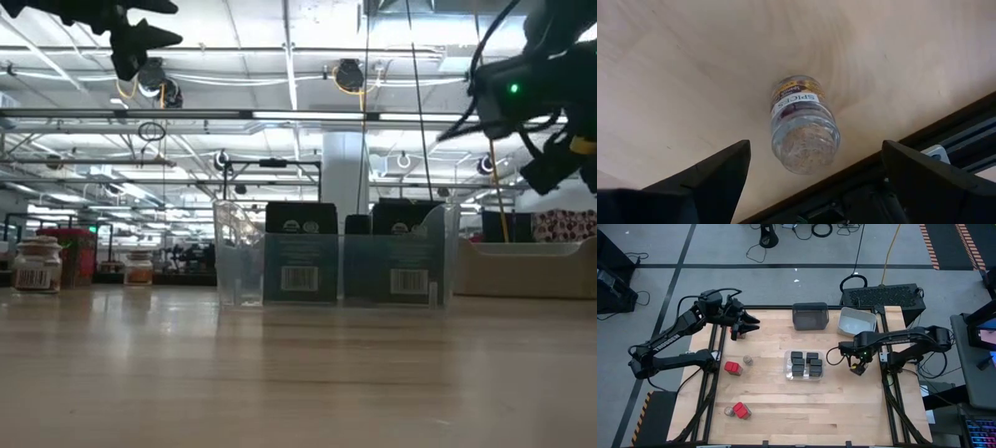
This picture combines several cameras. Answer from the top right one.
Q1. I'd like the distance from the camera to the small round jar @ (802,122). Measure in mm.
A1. 102 millimetres

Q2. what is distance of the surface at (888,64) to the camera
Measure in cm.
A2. 14.3 centimetres

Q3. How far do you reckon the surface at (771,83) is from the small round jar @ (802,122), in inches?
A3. 2.0 inches

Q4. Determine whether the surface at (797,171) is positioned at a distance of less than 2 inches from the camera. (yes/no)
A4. No

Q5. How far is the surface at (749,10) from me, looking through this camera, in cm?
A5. 11.5 centimetres

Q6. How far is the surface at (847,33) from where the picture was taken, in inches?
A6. 5.0 inches

